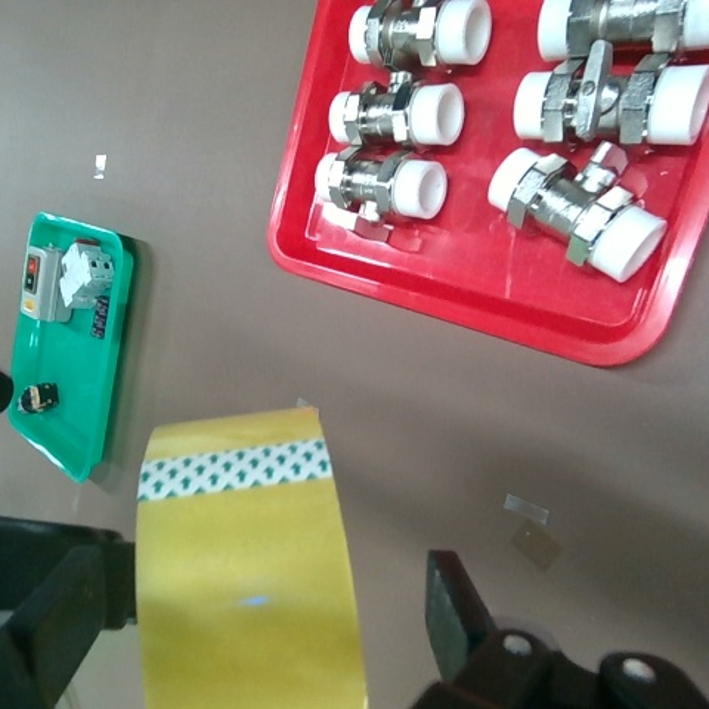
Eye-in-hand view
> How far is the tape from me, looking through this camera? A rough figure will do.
6 inches
